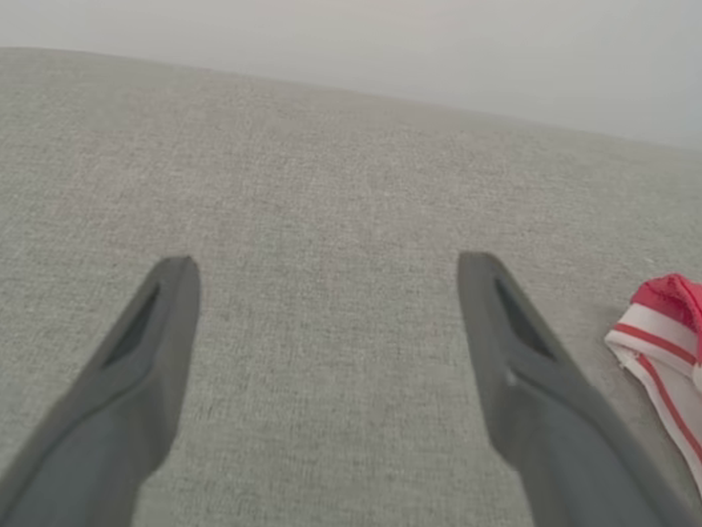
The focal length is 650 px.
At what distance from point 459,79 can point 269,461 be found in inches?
21.77

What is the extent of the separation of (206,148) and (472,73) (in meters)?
0.42

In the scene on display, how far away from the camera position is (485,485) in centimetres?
22.1

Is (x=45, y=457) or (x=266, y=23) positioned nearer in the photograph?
(x=45, y=457)

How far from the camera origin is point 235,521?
0.662 ft

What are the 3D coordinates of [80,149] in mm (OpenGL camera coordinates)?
(-143, 60, -335)

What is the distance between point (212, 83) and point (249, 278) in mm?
209

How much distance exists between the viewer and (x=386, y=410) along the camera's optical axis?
236mm

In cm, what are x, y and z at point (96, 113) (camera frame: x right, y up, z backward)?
(-14.9, 8.7, -36.8)

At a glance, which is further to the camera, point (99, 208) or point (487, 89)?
point (487, 89)

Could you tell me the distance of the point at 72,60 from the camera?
438mm

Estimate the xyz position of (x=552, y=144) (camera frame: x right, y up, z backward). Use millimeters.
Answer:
(129, 77, -416)

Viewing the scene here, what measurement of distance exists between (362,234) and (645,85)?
0.52 meters

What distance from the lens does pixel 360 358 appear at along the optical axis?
250 millimetres

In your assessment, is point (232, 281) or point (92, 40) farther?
point (92, 40)

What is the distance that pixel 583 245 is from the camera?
321 millimetres

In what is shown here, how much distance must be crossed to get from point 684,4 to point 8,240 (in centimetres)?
63.8

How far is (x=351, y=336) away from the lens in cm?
25.7

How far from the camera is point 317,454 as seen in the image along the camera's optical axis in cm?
22.0

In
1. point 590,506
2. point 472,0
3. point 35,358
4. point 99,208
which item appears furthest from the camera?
point 472,0

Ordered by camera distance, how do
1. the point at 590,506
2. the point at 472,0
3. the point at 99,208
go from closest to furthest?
the point at 590,506 → the point at 99,208 → the point at 472,0

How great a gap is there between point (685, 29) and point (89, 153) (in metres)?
0.59

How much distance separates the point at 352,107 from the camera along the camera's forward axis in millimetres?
418
